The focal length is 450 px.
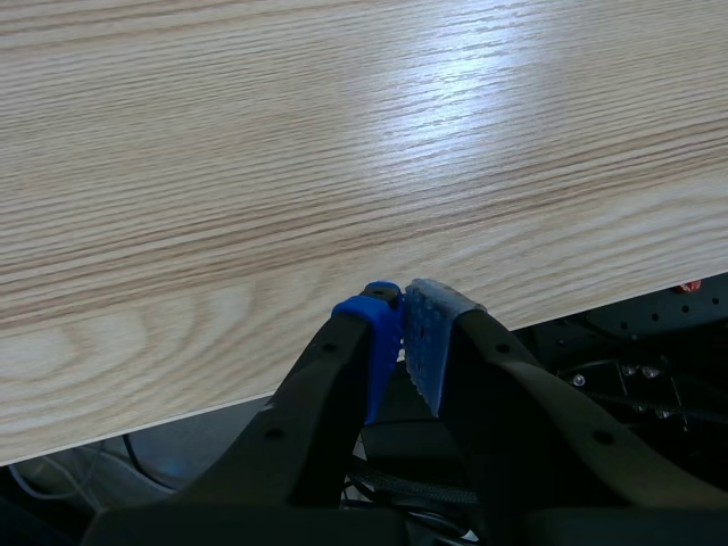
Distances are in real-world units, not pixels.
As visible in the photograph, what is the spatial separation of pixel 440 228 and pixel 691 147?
0.10 metres

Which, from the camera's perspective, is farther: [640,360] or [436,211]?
[640,360]

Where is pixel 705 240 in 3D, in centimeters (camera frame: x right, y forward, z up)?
(11.8, 15.5, 1.4)

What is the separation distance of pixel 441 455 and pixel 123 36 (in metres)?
0.31

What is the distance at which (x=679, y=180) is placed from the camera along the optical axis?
157 mm

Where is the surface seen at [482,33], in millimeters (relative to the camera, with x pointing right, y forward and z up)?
(41, 157, 88)

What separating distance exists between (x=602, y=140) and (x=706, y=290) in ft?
0.96

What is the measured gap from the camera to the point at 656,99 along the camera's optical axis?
0.527 feet

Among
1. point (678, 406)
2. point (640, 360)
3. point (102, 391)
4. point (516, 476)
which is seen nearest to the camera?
point (516, 476)

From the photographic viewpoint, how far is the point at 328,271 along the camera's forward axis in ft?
0.46

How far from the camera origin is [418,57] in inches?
6.05

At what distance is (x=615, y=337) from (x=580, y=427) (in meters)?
0.34

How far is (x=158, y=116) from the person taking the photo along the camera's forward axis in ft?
0.47

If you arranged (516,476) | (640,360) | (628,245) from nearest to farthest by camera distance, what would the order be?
(516,476), (628,245), (640,360)

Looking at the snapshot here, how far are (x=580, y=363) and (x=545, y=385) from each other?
318 millimetres

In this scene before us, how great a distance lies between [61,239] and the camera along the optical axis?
0.13 m

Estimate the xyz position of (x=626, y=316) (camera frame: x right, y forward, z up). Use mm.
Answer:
(212, 364, -29)

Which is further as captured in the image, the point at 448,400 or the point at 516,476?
the point at 448,400

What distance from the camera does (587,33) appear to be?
16.2 centimetres

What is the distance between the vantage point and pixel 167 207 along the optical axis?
0.14 m

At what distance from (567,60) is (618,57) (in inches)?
0.79

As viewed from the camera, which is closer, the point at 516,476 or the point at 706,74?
the point at 516,476

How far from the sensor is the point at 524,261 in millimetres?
147
